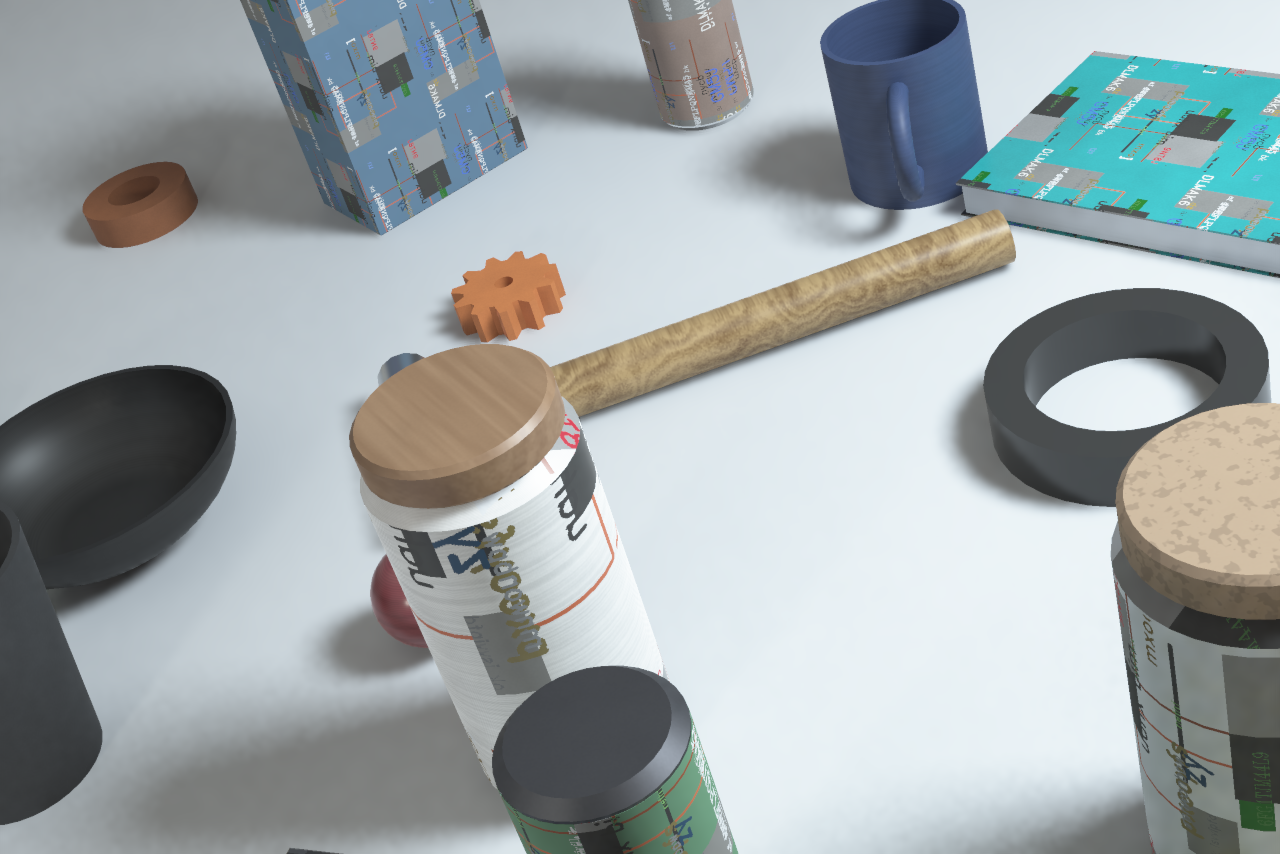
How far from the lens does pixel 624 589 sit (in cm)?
60.2

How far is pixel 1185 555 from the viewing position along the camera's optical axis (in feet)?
1.48

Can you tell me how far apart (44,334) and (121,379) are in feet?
0.52

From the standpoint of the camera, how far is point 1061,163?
84.5cm

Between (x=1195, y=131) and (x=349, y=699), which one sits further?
(x=1195, y=131)

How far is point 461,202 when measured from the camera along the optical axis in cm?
100.2

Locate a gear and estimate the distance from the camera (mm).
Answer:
(508, 296), 879 mm

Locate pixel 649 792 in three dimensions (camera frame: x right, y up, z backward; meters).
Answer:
(0.002, -0.090, -0.453)

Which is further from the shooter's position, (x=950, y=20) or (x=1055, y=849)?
(x=950, y=20)

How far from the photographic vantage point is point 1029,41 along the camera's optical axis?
0.98 m

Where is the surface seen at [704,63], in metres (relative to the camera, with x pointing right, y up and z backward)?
(0.034, 0.192, -0.970)

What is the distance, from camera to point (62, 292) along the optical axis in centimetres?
103.8

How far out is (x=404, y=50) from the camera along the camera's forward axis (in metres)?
0.96

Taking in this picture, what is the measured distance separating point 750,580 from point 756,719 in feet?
0.24

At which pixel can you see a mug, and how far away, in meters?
(905, 101), 0.826 meters

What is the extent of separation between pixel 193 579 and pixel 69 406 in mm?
133

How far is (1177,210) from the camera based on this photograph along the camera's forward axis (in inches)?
31.18

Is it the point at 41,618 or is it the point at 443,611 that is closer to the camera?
the point at 443,611

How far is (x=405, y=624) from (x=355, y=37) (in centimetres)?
37.4
